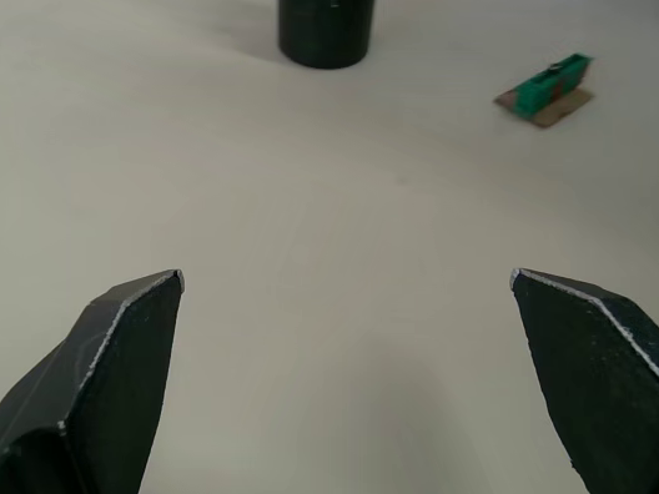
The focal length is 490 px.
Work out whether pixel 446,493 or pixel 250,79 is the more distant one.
pixel 250,79

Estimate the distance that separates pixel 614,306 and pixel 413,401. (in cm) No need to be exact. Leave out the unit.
6

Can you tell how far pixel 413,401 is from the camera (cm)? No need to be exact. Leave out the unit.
12

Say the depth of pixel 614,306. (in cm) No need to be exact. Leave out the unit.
7

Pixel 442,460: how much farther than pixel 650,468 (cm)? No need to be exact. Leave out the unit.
5

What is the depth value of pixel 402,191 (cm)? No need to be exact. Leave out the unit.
19

